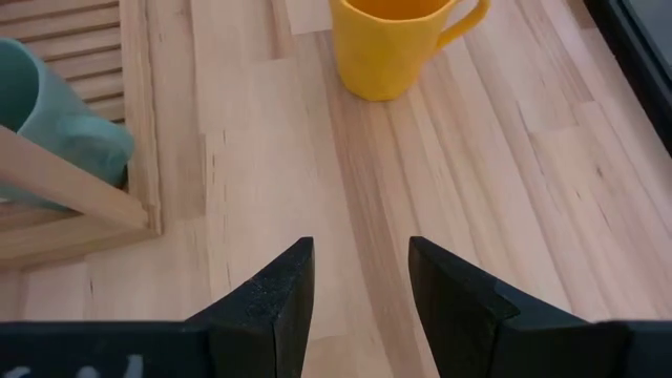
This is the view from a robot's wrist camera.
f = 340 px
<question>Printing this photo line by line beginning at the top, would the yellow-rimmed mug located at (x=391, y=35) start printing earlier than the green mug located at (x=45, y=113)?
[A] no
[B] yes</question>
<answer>B</answer>
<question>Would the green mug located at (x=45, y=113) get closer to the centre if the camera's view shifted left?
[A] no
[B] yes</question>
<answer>B</answer>
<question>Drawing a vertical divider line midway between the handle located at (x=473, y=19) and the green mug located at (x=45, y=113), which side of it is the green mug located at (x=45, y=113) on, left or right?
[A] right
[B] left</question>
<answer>B</answer>
